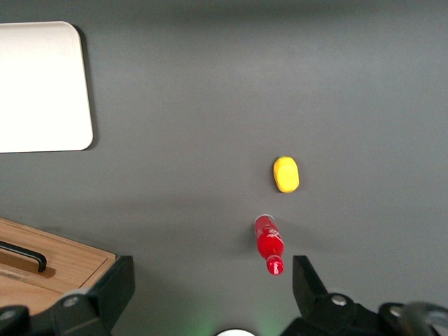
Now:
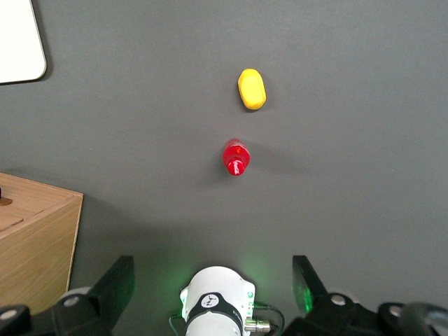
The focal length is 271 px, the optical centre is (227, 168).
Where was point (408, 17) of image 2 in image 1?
[436, 119]
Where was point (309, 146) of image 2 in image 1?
[334, 226]
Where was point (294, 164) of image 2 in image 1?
[319, 241]
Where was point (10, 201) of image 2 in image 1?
[54, 271]
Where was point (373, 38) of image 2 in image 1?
[403, 134]
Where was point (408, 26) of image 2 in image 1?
[436, 126]
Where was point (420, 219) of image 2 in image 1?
[434, 299]
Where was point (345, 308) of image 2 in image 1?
on the gripper
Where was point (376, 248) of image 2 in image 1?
hidden
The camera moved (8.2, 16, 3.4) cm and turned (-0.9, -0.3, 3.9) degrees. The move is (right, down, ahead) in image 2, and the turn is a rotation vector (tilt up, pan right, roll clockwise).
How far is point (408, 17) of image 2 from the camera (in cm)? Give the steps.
In image 1: (436, 119)
Lens distortion: small
With the camera's turn undone = (436, 119) rotated by (0.9, 0.3, -3.9) degrees = (435, 100)
Shift in y = 100 − 17 = 83 px
Pixels from centre = 100 − 168 = -68 px
Depth = (focal length × move down − pixels from centre × move ahead) ÷ shift = (271 × 16 − (-68) × 3.4) ÷ 83 = (4336 − (-231.2)) ÷ 83 = 4567.2 ÷ 83 = 55.0 cm
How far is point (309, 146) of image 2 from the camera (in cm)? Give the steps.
In image 1: (334, 226)
Lens distortion: small
With the camera's turn undone = (334, 226) rotated by (0.9, 0.3, -3.9) degrees = (339, 214)
Shift in y = 214 − 146 = 68 px
Pixels from centre = 214 − 168 = 46 px
Depth = (focal length × move down − pixels from centre × move ahead) ÷ shift = (271 × 16 − 46 × 3.4) ÷ 68 = (4336 − 156.4) ÷ 68 = 4179.6 ÷ 68 = 61.5 cm
